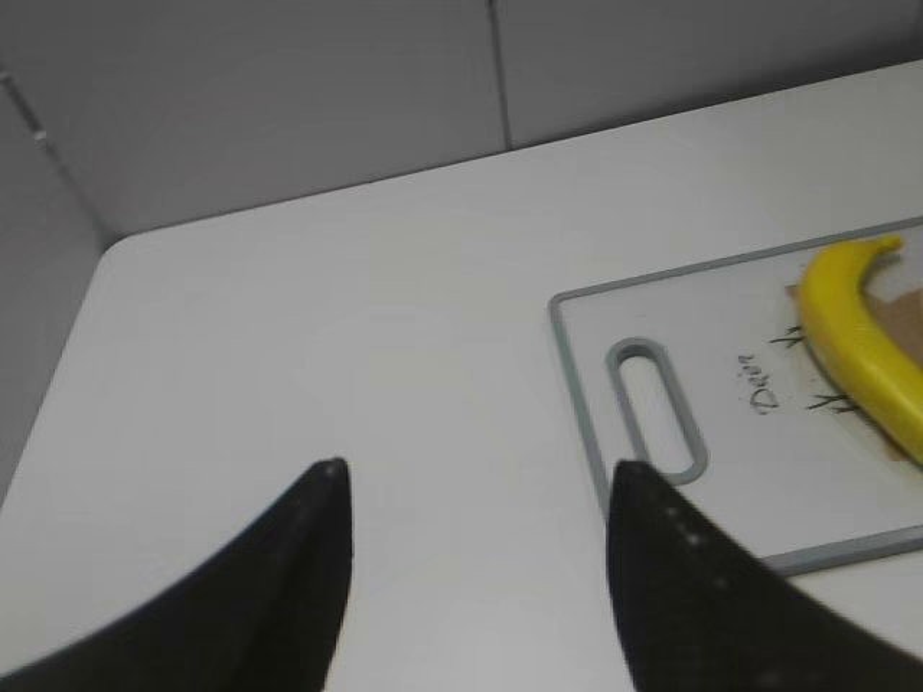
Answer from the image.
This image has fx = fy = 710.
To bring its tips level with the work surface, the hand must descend 27.0 cm.
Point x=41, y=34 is 19.4 cm above the work surface.
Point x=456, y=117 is 4.3 cm above the work surface.
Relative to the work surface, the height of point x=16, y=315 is 5.7 cm.
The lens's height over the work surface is 37.8 cm.
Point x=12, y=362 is 4.2 cm above the work surface.
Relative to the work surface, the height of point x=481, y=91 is 6.1 cm.
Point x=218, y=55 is 14.6 cm above the work surface.
